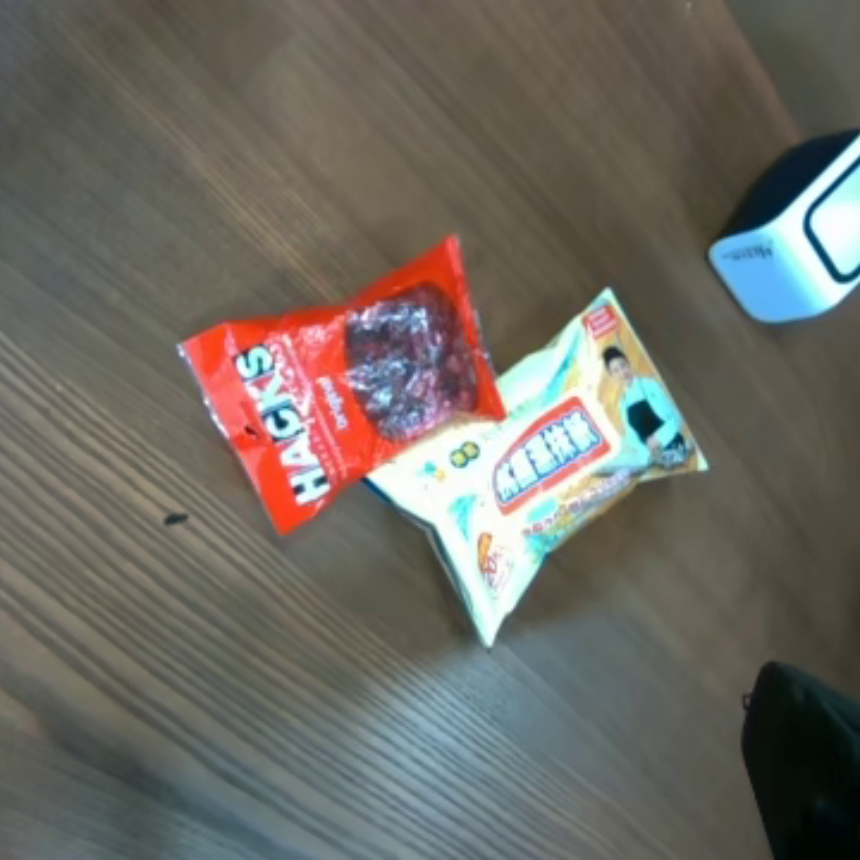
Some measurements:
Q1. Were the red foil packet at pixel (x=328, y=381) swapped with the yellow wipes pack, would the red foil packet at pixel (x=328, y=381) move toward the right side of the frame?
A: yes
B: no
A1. A

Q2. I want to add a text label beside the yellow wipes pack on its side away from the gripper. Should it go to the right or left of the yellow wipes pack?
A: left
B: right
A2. B

